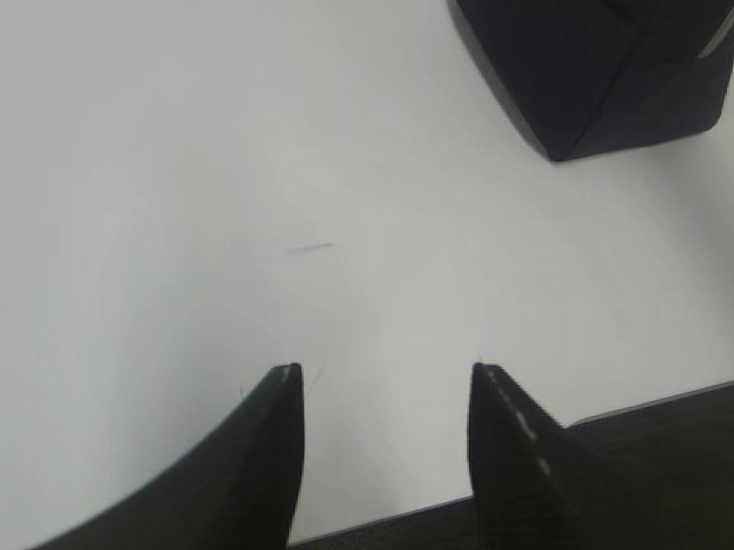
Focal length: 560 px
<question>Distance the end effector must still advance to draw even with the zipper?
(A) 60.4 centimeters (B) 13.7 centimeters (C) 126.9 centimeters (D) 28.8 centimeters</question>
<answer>(D) 28.8 centimeters</answer>
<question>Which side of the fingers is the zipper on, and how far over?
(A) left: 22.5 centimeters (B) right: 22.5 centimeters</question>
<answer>(B) right: 22.5 centimeters</answer>
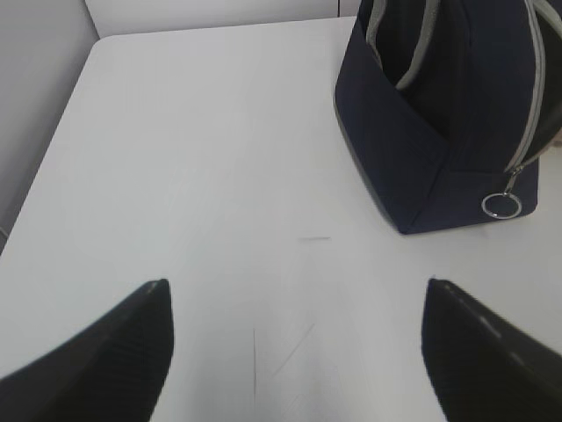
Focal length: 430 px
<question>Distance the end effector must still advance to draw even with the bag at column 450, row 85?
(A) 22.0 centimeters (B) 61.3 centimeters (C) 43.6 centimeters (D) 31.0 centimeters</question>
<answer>(A) 22.0 centimeters</answer>
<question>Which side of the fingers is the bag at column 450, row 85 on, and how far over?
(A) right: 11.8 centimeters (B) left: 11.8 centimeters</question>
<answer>(A) right: 11.8 centimeters</answer>
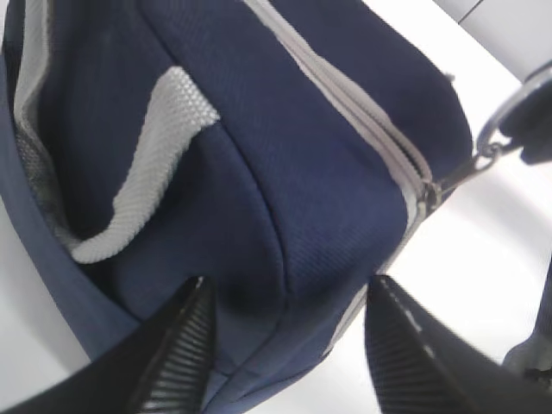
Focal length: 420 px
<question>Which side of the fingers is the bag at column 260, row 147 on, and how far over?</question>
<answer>Left: 0.6 centimeters</answer>
